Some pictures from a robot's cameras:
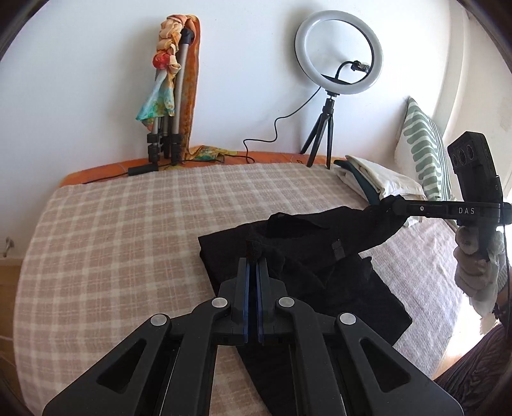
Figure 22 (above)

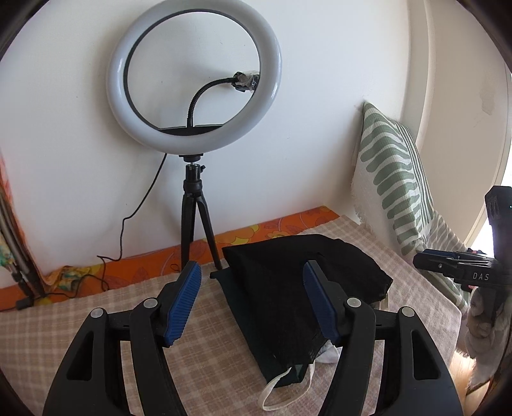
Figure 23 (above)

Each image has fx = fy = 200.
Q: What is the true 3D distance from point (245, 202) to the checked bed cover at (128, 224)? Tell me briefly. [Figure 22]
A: My estimate is 0.199 m.
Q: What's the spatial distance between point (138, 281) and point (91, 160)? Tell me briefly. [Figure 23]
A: Close to 0.236 m.
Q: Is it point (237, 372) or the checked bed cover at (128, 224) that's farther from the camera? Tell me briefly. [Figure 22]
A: Farther: the checked bed cover at (128, 224)
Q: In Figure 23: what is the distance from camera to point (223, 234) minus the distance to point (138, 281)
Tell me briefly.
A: The gap is 0.158 m.
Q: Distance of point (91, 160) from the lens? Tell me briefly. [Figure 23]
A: I'd say 0.229 m.
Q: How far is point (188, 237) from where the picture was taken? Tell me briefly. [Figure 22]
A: Maybe 0.257 m.
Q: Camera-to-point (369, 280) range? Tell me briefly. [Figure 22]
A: 0.229 m, roughly.
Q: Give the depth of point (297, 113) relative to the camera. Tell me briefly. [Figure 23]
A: Close to 0.409 m.
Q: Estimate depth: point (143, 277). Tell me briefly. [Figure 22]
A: Point (143, 277) sits about 0.195 m away.
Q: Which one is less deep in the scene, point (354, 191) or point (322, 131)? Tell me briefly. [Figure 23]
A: The closer one is point (322, 131).
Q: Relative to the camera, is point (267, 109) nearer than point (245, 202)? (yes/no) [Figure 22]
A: No.
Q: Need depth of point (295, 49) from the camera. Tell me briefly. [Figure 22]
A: 0.353 m from the camera.
